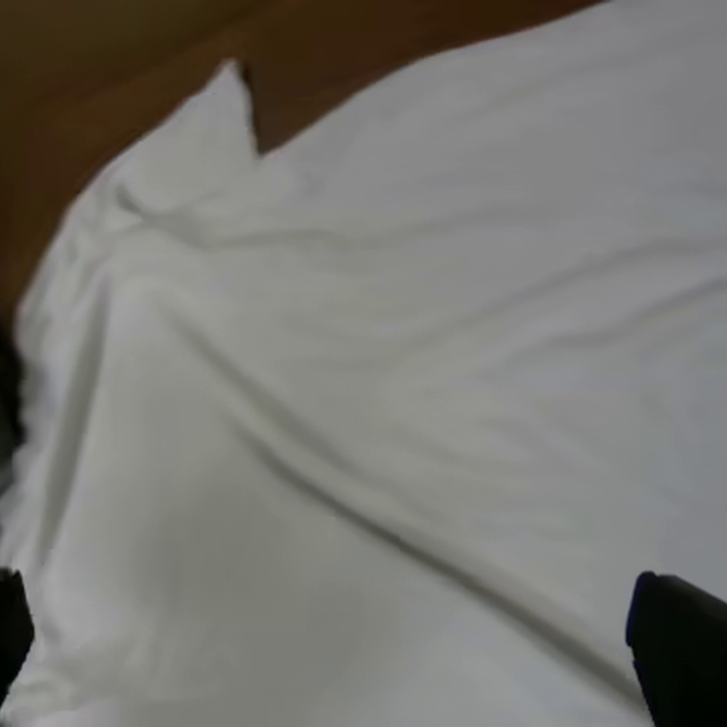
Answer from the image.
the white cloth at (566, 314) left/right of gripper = right
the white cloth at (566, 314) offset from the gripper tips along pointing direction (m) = 0.23
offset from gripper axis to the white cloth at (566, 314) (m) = 0.11 to the right, 0.04 down
